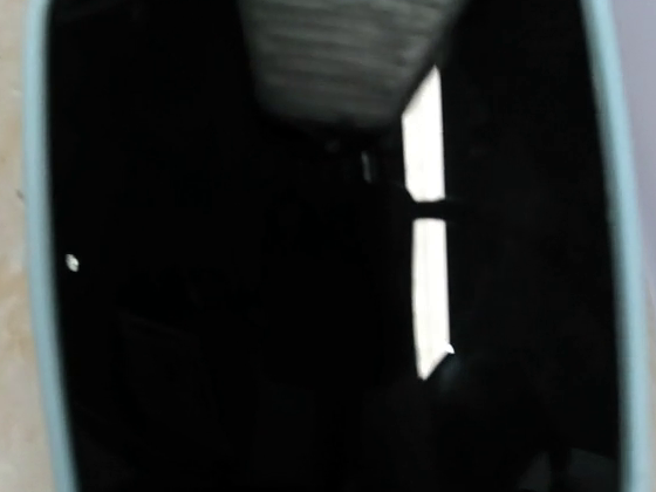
Tell me the distance from the viewpoint to the phone seen at (243, 315). Use inches. Leave out the unit. 2.7
So how far away from us is pixel (630, 225) in this picture? Use inches. Leave out the unit. 2.6
Estimate, in the real 3D scene, the distance from pixel (637, 168) to the phone seen at (243, 315). Use inches. Leave out the unit. 27.0
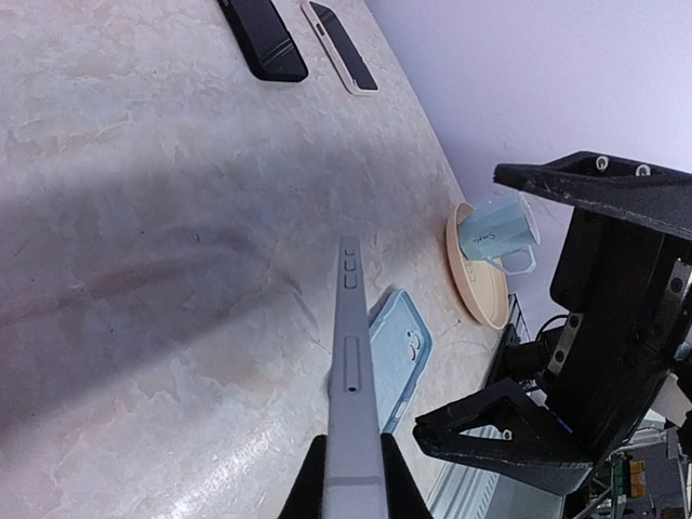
Tell me the distance from the viewpoint to the phone seen at (351, 357). Use inches. Leave out the unit. 3.8
So how far away from us is pixel (426, 476) in this picture? Use inches. Leave out the unit. 12.7
Estimate, in the real 3D scene, the distance from pixel (417, 377) to the phone seen at (351, 357). Use inches. Leave out the unit. 10.6
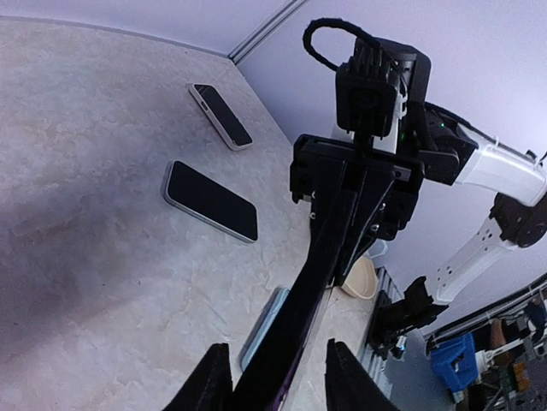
Tell me the distance from the viewpoint to the phone seen at (299, 317). Use inches. Leave out the unit. 3.7
So how far away from us is pixel (246, 190) in this picture? Use inches. Leave out the unit. 19.1
Estimate, in the real 3D scene, the distance from the phone seen at (299, 317) to pixel (463, 117). Use inches. Leave out the unit. 28.6
